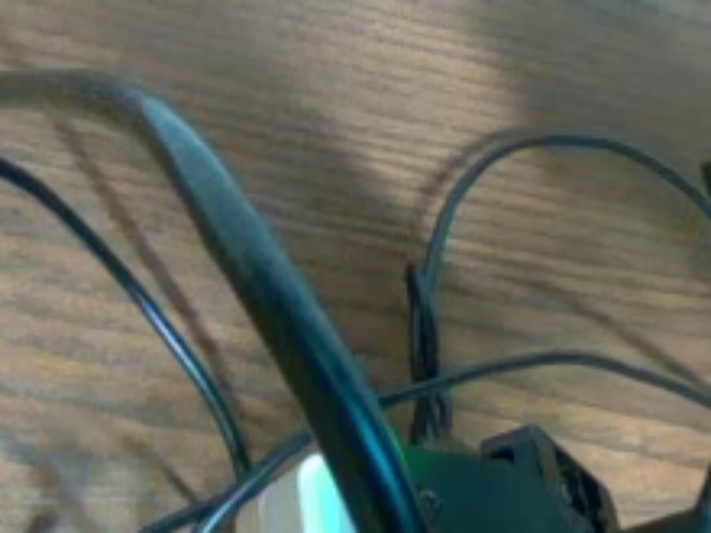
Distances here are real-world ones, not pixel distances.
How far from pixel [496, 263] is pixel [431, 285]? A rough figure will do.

~3cm.

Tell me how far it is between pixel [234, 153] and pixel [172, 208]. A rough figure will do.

~3cm.

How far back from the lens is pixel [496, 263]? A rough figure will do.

~38cm.

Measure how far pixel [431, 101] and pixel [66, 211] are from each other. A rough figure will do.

~13cm.

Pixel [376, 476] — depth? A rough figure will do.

~9cm.

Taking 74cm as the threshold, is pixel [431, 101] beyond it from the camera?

No.

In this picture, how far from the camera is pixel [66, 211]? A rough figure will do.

~33cm.

